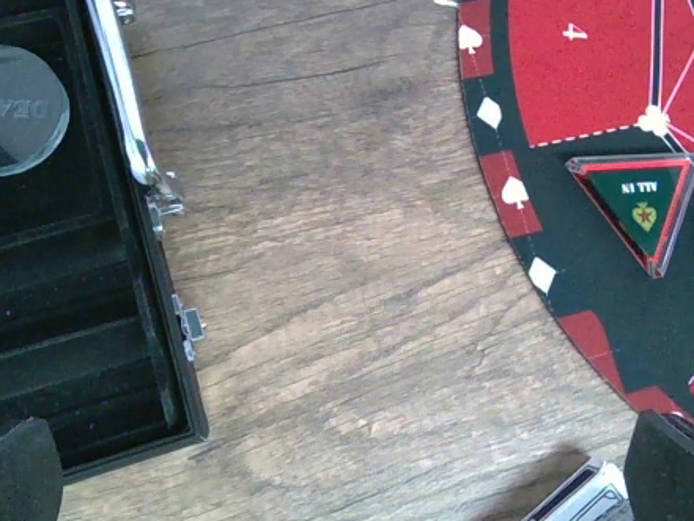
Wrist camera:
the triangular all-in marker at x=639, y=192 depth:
30.3cm
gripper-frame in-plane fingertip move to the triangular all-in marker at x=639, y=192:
14.7cm to the right / 4.0cm down
